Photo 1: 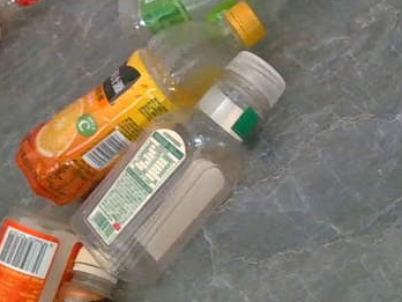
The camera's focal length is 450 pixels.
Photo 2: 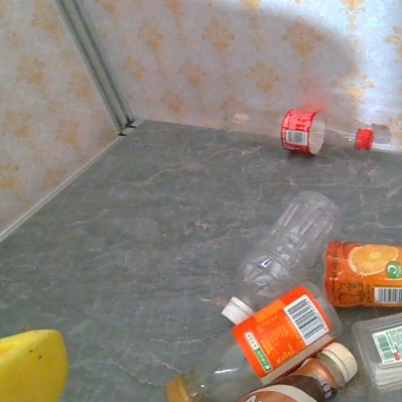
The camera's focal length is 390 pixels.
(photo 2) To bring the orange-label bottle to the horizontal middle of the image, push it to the left.
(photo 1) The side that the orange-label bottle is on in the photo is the left.
